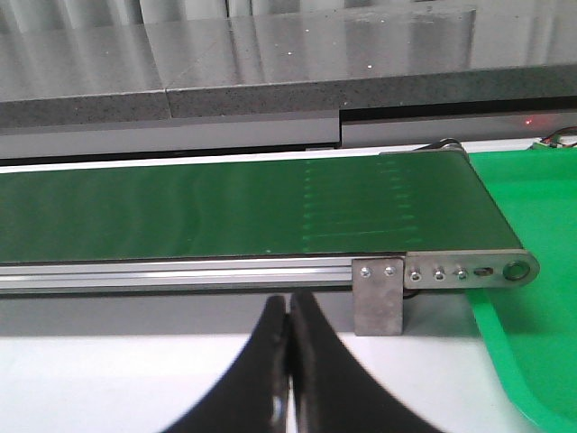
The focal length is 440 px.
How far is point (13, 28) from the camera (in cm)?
104.1
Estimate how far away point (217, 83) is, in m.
0.561
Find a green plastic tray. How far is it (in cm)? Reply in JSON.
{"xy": [527, 324], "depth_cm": 30.5}
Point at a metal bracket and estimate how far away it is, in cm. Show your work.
Location: (377, 277)
Edges: (353, 296), (402, 296)
Apparent span = 402 - 353 = 49 px
Real span ~ 3.2 cm
Distance from the camera = focal length * real span / apparent span = 440 * 3.2 / 49 = 28.7 cm
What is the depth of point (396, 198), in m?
0.339
